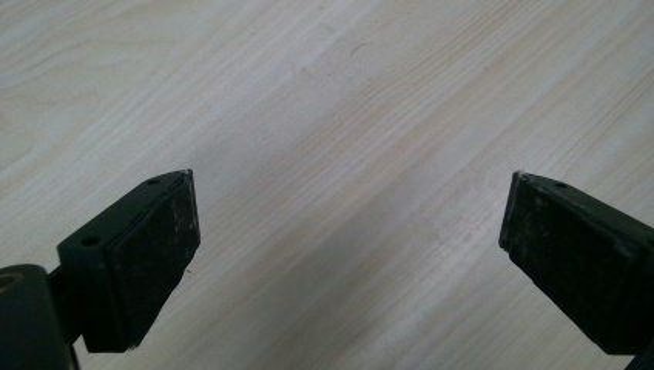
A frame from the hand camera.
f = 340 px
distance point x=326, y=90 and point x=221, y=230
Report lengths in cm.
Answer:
7.7 cm.
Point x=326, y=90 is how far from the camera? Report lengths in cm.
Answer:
15.2 cm.
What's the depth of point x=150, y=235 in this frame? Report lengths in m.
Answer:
0.072 m.
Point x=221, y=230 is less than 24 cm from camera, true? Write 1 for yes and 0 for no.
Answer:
1
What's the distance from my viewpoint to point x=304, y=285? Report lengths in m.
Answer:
0.138 m.
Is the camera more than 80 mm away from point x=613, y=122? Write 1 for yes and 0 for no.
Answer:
1
